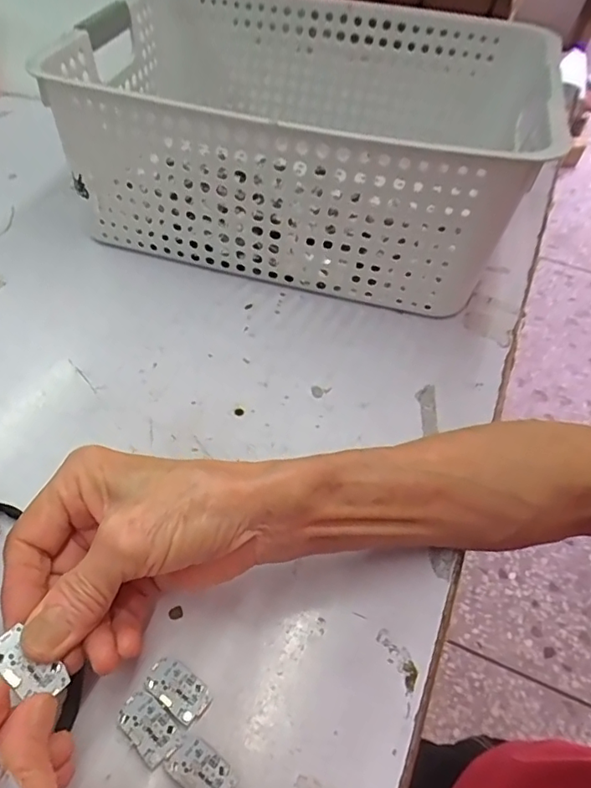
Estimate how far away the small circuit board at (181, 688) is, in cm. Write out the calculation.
Opposite edges: (152, 666), (202, 715)
Physical size: about 3.2 cm
Size in pixels = sqrt((202 - 152)^2 + (715 - 666)^2) = 70 px
Focal length: about 530 px
Distance from the camera = focal length * physical size / size in pixels = 530 * 3.2 / 70 = 24.2 cm
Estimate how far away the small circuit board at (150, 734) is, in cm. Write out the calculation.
Opposite edges: (125, 702), (171, 753)
Physical size: about 2.9 cm
Size in pixels = sqrt((171 - 125)^2 + (753 - 702)^2) = 69 px
Distance from the camera = focal length * physical size / size in pixels = 530 * 2.9 / 69 = 22.3 cm
